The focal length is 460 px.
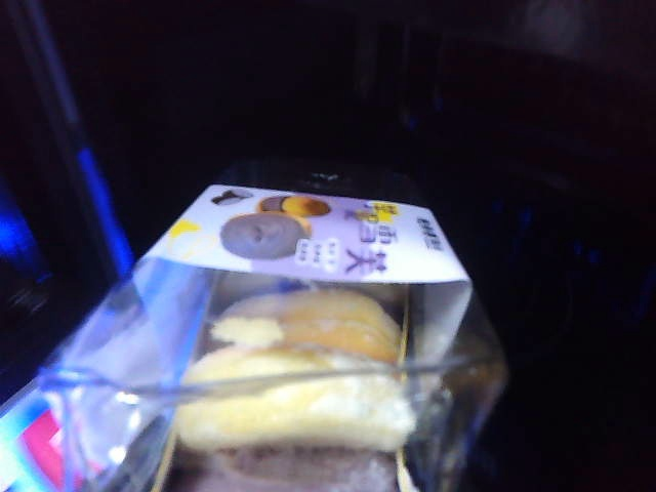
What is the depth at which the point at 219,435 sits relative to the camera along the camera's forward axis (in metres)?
0.074

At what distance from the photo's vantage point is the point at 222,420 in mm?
75

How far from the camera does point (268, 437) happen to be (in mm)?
73

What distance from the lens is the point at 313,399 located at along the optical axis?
7.2 centimetres

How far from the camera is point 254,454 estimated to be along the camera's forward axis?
73 mm

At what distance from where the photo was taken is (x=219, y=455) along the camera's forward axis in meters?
0.073
